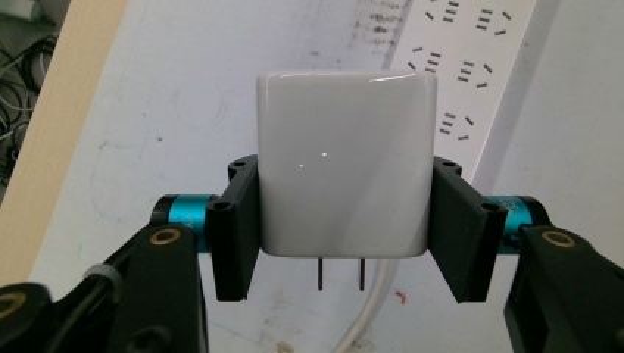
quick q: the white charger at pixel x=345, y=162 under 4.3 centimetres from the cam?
no
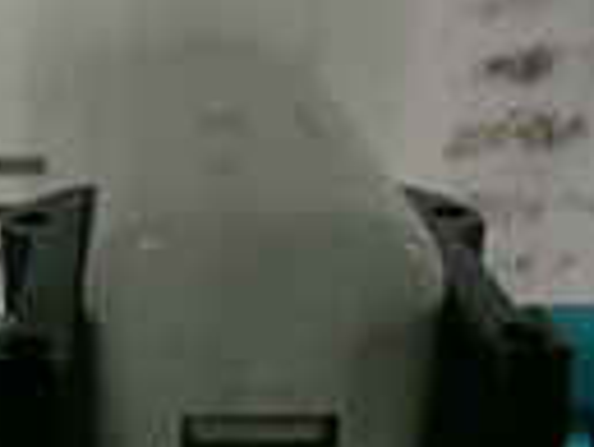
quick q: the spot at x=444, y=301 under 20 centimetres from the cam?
yes
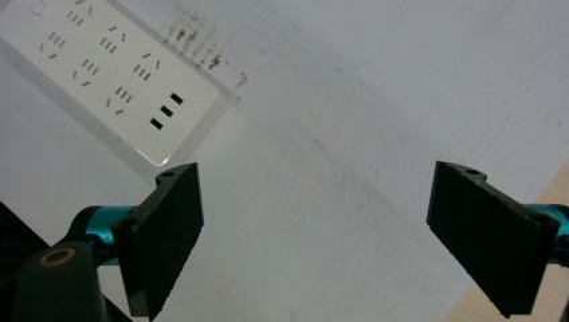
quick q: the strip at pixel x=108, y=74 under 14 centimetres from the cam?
no
